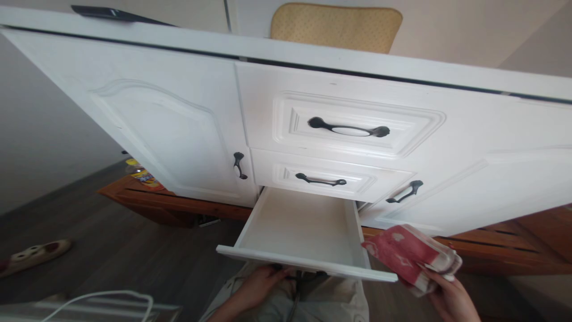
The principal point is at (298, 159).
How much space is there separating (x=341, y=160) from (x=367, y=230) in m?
0.591

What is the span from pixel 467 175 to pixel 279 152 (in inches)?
17.62

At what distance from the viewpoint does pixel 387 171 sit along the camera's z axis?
0.331 metres

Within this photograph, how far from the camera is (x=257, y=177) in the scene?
0.434m

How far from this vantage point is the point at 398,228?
0.393m

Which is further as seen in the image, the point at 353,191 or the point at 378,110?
the point at 353,191

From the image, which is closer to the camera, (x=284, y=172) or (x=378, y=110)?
(x=378, y=110)

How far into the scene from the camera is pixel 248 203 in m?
0.616

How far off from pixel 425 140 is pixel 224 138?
0.409 meters

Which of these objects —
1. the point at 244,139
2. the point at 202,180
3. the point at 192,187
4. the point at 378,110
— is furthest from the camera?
the point at 192,187

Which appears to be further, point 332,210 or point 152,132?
point 332,210

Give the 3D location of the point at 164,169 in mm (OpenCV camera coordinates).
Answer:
(-454, 47, 471)

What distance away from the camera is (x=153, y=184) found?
0.683 meters

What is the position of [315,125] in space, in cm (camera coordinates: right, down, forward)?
(3.1, -7.7, 23.9)

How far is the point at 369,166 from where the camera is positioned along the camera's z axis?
32.5 cm

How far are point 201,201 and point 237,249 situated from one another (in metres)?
0.520

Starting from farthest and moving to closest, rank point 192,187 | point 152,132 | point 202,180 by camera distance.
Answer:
point 192,187 → point 202,180 → point 152,132

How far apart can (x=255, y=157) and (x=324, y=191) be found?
256 millimetres

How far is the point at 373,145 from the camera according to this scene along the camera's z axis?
26.6 cm

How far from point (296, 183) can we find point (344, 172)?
14.6cm

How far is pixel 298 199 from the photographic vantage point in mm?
620

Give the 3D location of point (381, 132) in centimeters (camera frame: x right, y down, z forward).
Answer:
(13.7, -5.8, 22.8)

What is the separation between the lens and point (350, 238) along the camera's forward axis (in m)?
0.504
